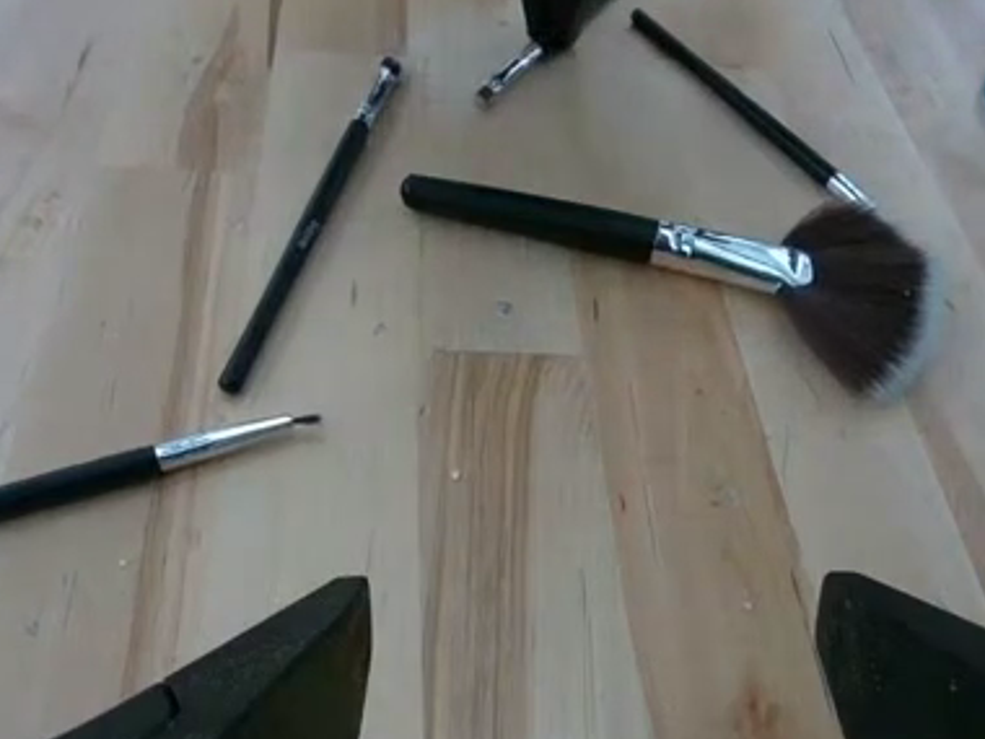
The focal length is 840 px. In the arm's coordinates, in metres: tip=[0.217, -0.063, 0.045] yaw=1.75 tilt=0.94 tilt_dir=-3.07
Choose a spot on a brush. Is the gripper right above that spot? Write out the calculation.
Brush: at (851, 276)
Spot straight below the gripper: (528, 736)
Offset right in the image ~ 0.086 m
Offset up in the image ~ 0.121 m
Image right, in the arm's axes = (cos(yaw), sin(yaw)) = (cos(1.75), sin(1.75)) = (-0.178, 0.984)
Image up, in the arm's axes = (-sin(yaw), cos(yaw)) = (-0.984, -0.178)
Move = offset right * image right + offset up * image up = 0.086 * (-0.178, 0.984) + 0.121 * (-0.984, -0.178) = (-0.134, 0.063) m
Target = tip + move = (0.217, -0.063) + (-0.134, 0.063) = (0.083, 0.000) m
Length of the move = sqrt((-0.134)**2 + 0.063**2) = 0.148 m
Lined up (within 0.02 m)? 0.148 >= 0.02, so no
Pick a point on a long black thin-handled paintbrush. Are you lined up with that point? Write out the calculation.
Long black thin-handled paintbrush: at (309, 229)
Spot straight below the gripper: (528, 736)
Offset right in the image ~ -0.058 m
Offset up in the image ~ 0.127 m
Image right, in the arm's axes = (cos(yaw), sin(yaw)) = (cos(1.75), sin(1.75)) = (-0.178, 0.984)
Image up, in the arm's axes = (-sin(yaw), cos(yaw)) = (-0.984, -0.178)
Move = offset right * image right + offset up * image up = -0.058 * (-0.178, 0.984) + 0.127 * (-0.984, -0.178) = (-0.115, -0.080) m
Target = tip + move = (0.217, -0.063) + (-0.115, -0.080) = (0.102, -0.143) m
Length of the move = sqrt((-0.115)**2 + (-0.080)**2) = 0.140 m
Lined up (within 0.02 m)? 0.140 >= 0.02, so no
